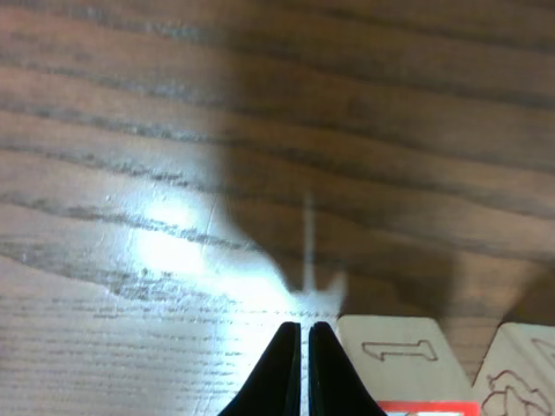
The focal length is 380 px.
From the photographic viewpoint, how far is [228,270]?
0.342 ft

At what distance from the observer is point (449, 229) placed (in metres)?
0.10

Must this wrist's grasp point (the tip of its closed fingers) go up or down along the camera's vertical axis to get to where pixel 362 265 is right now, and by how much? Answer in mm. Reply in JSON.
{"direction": "up", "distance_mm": 18}

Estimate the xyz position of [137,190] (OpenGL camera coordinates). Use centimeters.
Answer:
(-3.5, 0.4, -9.6)

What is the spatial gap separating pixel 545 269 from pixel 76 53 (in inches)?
5.19

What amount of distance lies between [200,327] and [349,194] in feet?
0.19

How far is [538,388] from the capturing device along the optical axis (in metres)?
0.09

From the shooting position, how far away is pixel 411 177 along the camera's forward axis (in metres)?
0.09

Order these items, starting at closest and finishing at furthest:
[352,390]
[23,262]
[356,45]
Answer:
[352,390]
[356,45]
[23,262]

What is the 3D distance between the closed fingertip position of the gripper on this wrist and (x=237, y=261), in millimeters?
26

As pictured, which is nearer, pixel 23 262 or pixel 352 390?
pixel 352 390

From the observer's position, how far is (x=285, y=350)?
0.07 meters

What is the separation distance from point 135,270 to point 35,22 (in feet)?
0.20

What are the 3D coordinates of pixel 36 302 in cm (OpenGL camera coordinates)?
(-6.8, -2.7, -10.9)

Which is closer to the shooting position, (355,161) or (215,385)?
(355,161)

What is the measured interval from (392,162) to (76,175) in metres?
0.08

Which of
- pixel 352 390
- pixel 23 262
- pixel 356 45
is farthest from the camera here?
pixel 23 262

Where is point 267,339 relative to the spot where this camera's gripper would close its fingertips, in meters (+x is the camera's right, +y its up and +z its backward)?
(-0.008, -0.005, -0.017)

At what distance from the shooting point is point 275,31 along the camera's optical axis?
0.269 ft

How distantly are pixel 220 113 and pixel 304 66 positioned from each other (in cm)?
2.2

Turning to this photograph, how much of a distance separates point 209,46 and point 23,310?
0.296 ft

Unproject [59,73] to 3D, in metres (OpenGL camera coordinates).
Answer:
(-0.048, 0.030, -0.086)

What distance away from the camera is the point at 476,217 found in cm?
9.6

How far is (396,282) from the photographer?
10.4 cm

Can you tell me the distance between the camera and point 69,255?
104 mm

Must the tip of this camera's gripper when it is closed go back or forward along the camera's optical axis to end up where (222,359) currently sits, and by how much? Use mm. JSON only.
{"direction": "forward", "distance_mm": 21}
